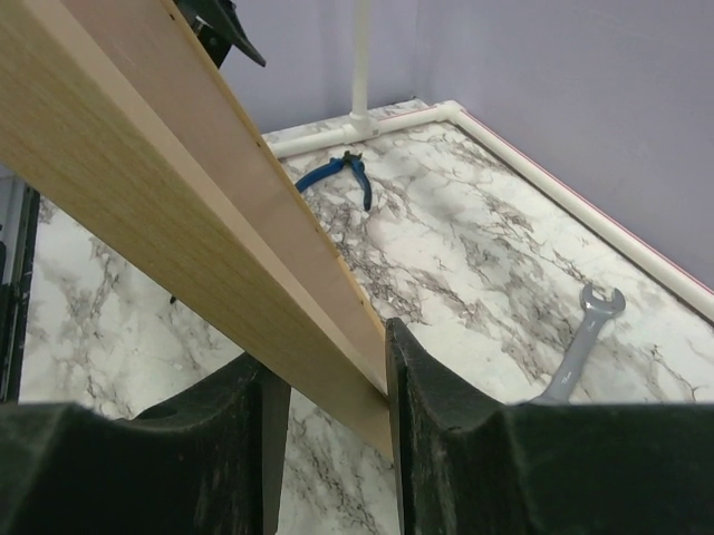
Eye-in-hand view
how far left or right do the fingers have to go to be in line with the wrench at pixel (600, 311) 0.278 m right.
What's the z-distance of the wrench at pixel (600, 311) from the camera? Roughly 0.490 m.
